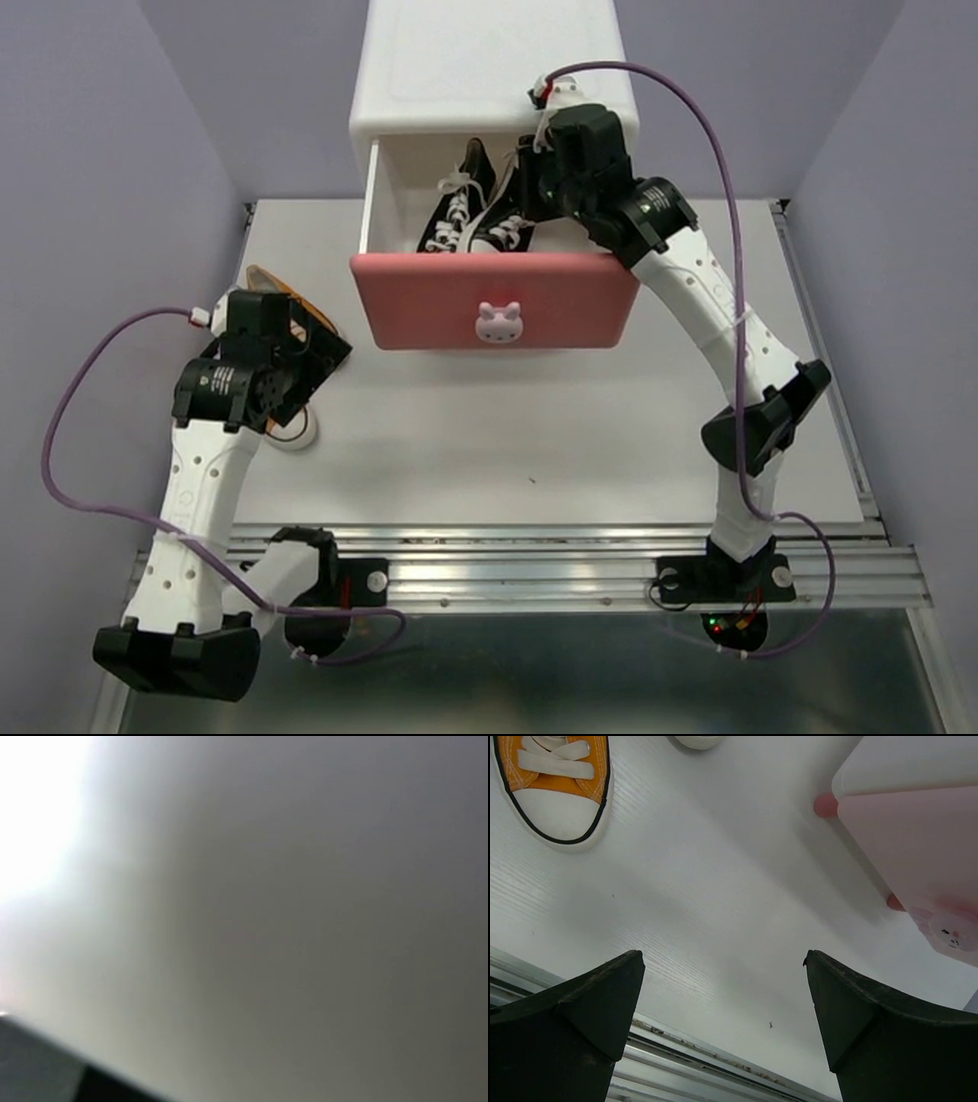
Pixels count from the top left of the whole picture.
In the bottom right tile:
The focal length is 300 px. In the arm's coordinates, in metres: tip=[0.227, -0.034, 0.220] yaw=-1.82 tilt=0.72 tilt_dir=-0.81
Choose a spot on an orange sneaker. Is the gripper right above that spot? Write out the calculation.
Orange sneaker: at (555, 782)
Spot straight below the gripper: (651, 887)
Offset right in the image ≈ -0.076 m
Offset up in the image ≈ 0.098 m
Image right, in the arm's axes = (cos(yaw), sin(yaw)) = (cos(-1.82), sin(-1.82)) = (-0.247, -0.969)
Image up, in the arm's axes = (-sin(yaw), cos(yaw)) = (0.969, -0.247)
Move = offset right × image right + offset up × image up = -0.076 × (-0.247, -0.969) + 0.098 × (0.969, -0.247) = (0.114, 0.049) m
Target = tip + move = (0.227, -0.034) + (0.114, 0.049) = (0.341, 0.015) m
Distance to move = √(0.114² + 0.049²) = 0.124 m
Lined up (within 0.02 m)? 0.124 ≥ 0.02, so no
